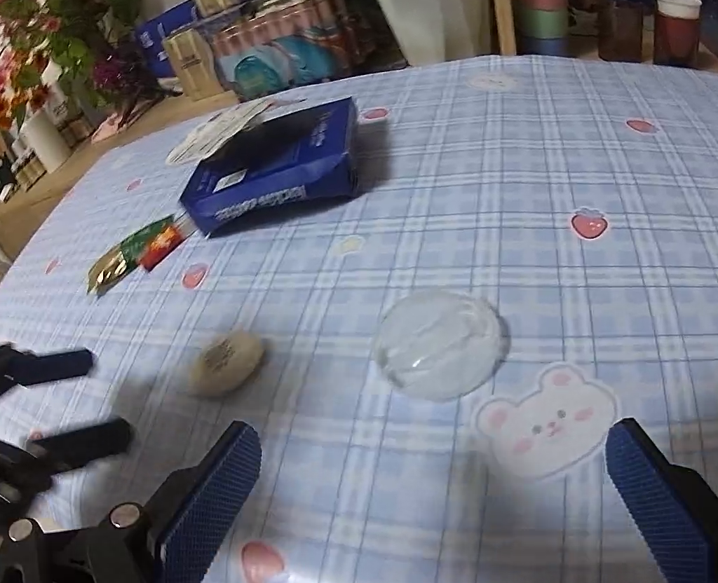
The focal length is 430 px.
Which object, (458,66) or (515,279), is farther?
(458,66)

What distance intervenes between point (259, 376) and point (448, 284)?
12.5 cm

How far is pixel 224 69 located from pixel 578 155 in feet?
1.847

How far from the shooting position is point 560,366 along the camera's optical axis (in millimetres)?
194

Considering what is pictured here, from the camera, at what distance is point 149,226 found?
16.31 inches

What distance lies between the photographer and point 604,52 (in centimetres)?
47.0

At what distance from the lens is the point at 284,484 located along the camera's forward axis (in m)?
0.199

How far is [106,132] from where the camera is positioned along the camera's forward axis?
0.987m

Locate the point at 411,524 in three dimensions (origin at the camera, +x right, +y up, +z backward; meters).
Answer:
(0.019, -0.102, -0.168)

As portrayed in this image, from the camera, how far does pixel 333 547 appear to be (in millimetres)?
171

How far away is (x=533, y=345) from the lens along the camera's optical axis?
0.206 metres

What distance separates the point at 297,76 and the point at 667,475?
2.112 ft

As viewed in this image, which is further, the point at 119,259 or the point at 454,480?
the point at 119,259

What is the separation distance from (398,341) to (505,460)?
8.9cm

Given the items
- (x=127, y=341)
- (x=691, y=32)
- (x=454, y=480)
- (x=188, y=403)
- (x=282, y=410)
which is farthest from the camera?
(x=691, y=32)

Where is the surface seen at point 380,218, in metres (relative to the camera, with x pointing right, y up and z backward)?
(0.015, 0.053, -0.311)

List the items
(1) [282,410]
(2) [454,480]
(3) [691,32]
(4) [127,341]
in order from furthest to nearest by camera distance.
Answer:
(3) [691,32]
(4) [127,341]
(1) [282,410]
(2) [454,480]

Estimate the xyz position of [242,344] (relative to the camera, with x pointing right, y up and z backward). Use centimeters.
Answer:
(-7.0, -3.1, -25.3)

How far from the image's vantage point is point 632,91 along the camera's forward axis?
35.4cm

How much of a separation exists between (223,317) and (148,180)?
35.2 centimetres

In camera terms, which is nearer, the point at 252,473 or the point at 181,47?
the point at 252,473

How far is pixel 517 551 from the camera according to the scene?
0.145 meters

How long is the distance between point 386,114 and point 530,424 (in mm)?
355
